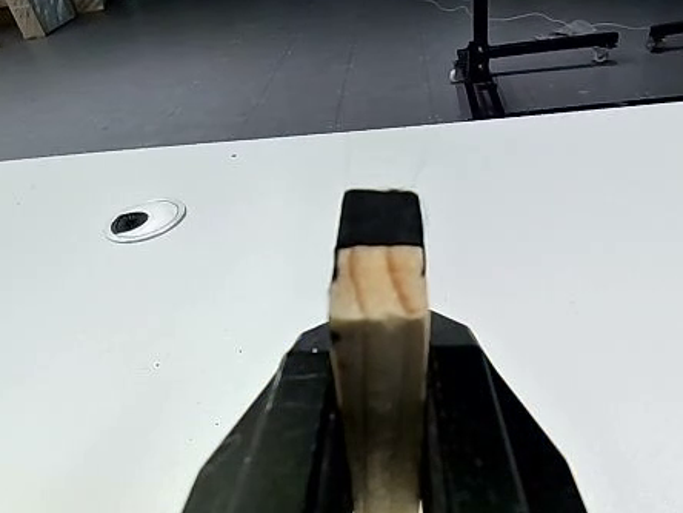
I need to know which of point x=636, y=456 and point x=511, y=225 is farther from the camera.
Point x=511, y=225
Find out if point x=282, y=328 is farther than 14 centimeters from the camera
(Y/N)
Y
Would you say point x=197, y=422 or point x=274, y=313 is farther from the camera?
Point x=274, y=313
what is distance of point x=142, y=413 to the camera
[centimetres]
21.3 centimeters
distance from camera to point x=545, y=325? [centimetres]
21.0 centimeters
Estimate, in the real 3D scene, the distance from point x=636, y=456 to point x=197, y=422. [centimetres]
17.6 centimeters
